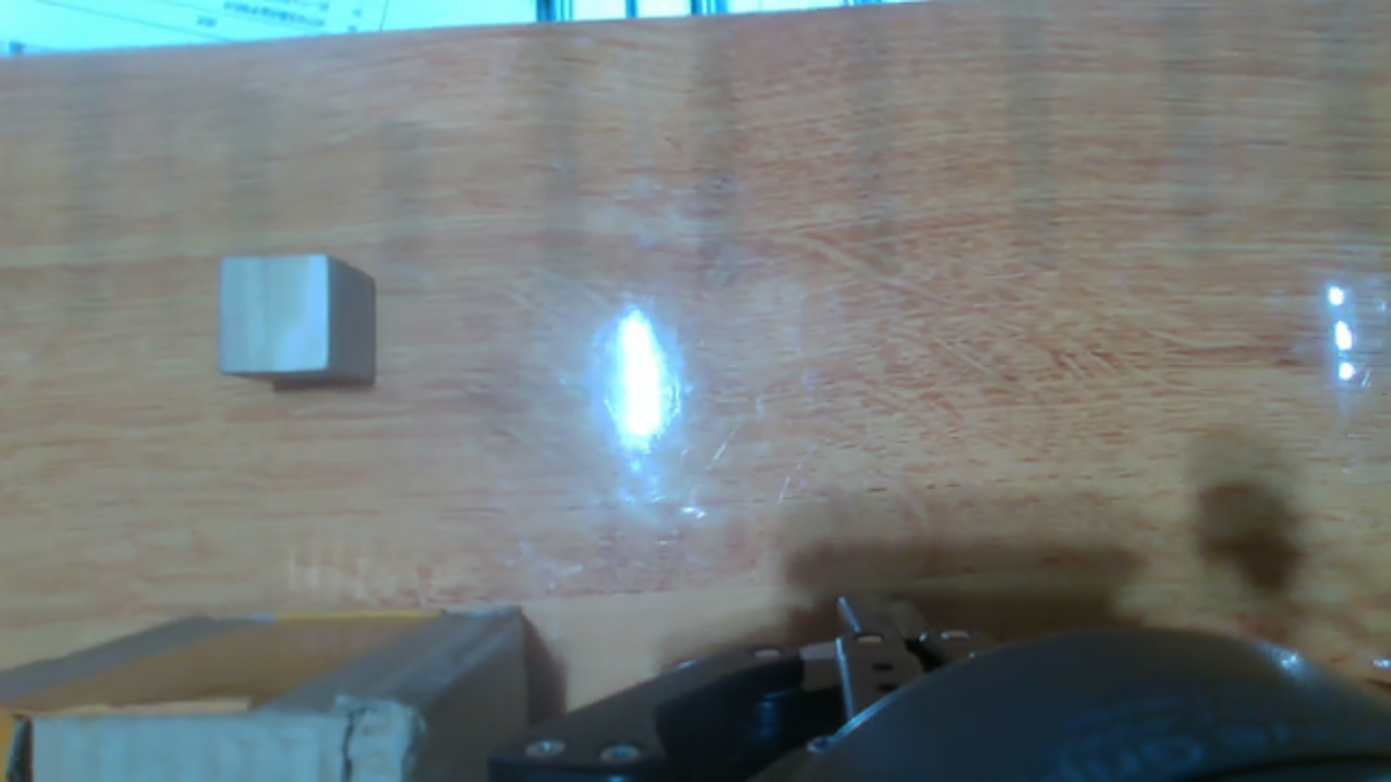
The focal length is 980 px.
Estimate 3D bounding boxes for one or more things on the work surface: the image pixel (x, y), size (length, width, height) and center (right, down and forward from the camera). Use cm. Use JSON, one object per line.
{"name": "silver metal cube", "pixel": [287, 320], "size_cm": [3.2, 3.1, 3.0], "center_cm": [-10.5, -1.7, 26.7]}

